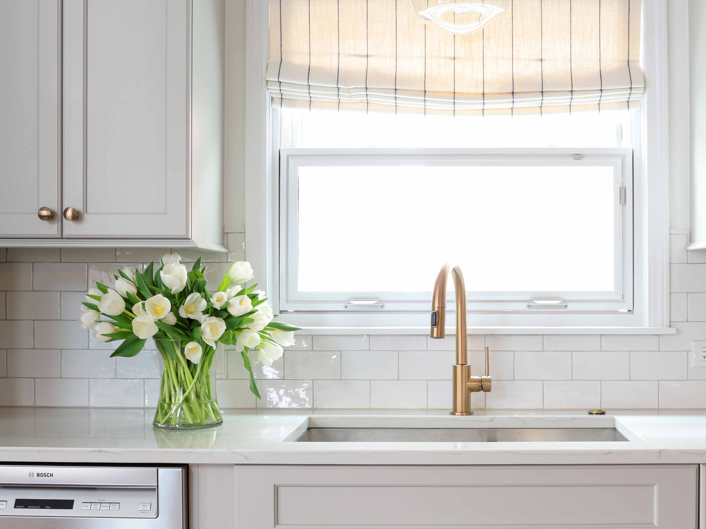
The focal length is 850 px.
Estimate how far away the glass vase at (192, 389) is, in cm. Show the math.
Endpoints: (174, 341), (174, 428)
Actual size ≈ 22.0 cm
Apparent size = 428 − 341 = 87 px
Depth = focal length × actual size / apparent size = 850 × 22.0 / 87 = 214.9 cm
